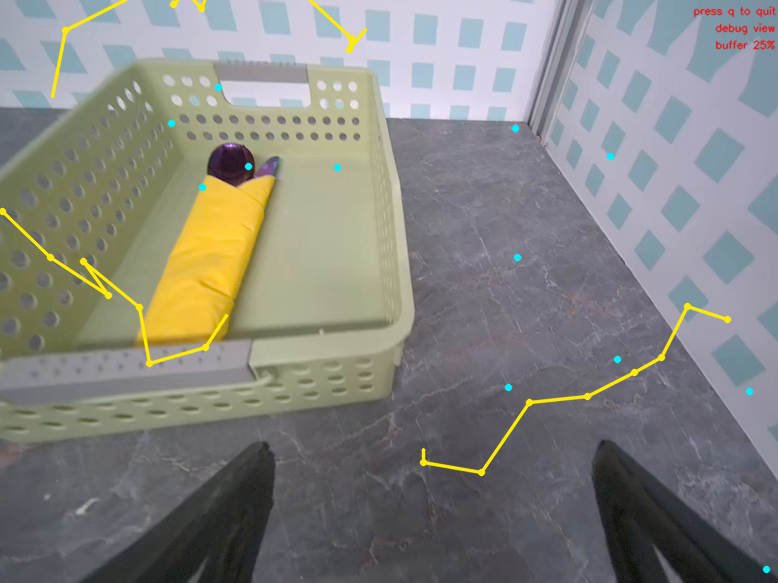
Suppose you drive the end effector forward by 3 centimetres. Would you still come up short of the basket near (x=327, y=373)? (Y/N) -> Y.
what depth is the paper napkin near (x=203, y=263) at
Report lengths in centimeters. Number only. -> 22.9
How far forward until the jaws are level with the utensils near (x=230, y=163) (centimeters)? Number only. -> 25.1
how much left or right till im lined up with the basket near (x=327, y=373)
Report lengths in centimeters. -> left 5.0
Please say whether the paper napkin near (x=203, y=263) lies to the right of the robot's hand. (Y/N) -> N.
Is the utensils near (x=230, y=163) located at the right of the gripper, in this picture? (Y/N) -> N.
